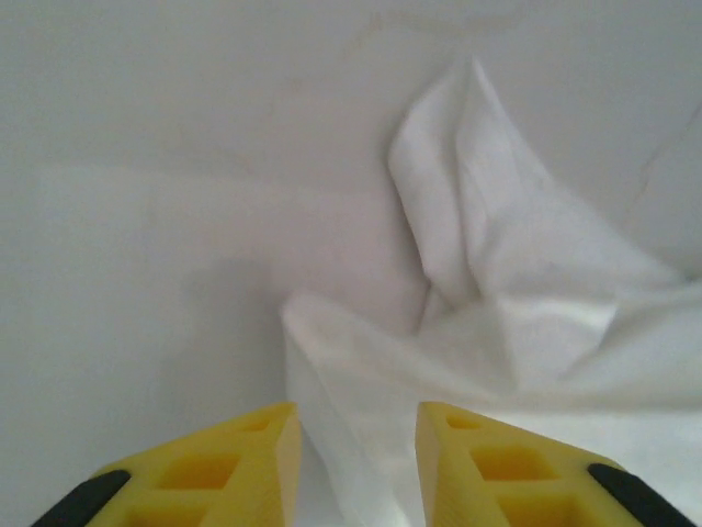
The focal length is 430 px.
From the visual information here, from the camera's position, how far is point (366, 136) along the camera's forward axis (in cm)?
17.9

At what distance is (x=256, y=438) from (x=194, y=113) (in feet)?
0.425

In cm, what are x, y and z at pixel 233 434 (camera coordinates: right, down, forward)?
(-2.1, 3.0, 7.6)

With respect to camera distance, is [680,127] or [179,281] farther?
[680,127]

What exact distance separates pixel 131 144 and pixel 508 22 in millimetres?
174

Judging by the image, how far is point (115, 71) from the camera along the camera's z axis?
0.154 metres

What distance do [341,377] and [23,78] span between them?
150 millimetres

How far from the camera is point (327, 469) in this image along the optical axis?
15.2 centimetres

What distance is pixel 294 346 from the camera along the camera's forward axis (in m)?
0.150

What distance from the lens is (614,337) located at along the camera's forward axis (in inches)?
6.79

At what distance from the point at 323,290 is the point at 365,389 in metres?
0.042

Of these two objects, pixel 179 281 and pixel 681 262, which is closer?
pixel 179 281

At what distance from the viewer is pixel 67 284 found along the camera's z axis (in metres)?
0.147

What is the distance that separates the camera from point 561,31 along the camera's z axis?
20.8cm

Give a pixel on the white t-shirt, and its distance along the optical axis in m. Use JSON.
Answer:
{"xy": [516, 317], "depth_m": 0.147}

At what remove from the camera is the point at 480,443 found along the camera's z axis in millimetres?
72

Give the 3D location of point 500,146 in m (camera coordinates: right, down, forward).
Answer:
(0.067, -0.052, 0.193)

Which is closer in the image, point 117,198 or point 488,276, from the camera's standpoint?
point 117,198
